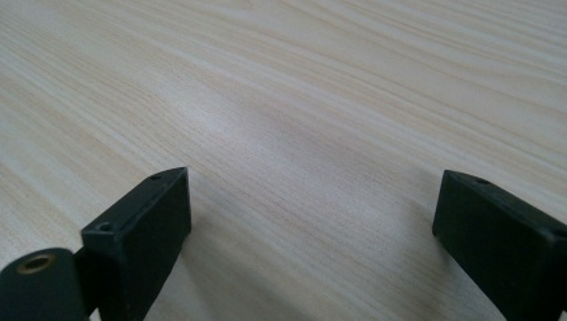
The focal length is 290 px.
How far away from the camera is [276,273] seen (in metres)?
0.094

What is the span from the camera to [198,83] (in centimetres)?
13.3

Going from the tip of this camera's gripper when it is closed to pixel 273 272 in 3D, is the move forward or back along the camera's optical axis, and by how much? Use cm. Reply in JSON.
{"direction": "back", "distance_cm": 1.8}

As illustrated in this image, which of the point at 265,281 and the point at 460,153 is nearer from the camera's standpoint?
the point at 265,281

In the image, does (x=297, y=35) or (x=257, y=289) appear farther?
(x=297, y=35)

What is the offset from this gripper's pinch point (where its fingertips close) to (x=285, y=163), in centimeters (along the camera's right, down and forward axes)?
(-0.8, -0.5, 0.1)

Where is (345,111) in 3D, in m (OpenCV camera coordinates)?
(0.027, -0.021, 0.125)

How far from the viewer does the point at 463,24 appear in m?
0.152

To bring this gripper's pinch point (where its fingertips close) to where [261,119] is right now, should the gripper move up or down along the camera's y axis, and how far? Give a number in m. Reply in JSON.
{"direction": "up", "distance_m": 0.024}

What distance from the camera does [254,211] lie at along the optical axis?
10.4 centimetres

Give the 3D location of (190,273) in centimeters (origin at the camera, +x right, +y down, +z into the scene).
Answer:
(-3.0, 3.7, 9.4)

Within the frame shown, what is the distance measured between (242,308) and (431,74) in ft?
0.418

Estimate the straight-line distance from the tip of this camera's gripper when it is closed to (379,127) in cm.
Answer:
3.8

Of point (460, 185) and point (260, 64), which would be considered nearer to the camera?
point (460, 185)

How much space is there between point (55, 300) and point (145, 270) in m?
0.018

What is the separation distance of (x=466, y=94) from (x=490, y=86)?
1.3 centimetres

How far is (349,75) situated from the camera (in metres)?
0.135

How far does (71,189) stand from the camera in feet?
0.356

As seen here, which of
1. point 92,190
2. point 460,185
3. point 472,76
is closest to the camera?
point 460,185

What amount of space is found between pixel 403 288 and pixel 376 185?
3.6 cm

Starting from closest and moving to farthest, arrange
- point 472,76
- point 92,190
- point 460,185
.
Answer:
point 460,185 → point 92,190 → point 472,76

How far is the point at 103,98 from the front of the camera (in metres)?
0.129

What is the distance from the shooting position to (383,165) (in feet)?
0.371

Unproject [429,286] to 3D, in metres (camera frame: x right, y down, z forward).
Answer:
(0.047, 0.040, 0.092)

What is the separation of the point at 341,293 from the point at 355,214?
1.05 inches

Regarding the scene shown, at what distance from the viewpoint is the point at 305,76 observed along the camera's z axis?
0.442 ft

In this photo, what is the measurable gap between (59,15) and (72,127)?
8.0 centimetres
